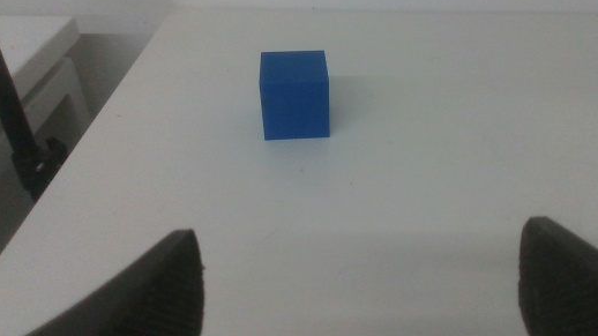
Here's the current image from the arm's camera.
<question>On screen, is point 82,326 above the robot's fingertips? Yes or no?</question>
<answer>No.</answer>
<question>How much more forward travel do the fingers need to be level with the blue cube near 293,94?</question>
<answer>About 0.262 m.</answer>
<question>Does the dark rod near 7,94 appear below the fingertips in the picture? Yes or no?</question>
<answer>No.</answer>
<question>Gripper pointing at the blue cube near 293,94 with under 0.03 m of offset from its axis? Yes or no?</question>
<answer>No.</answer>
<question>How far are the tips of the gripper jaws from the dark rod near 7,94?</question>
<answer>About 0.426 m.</answer>
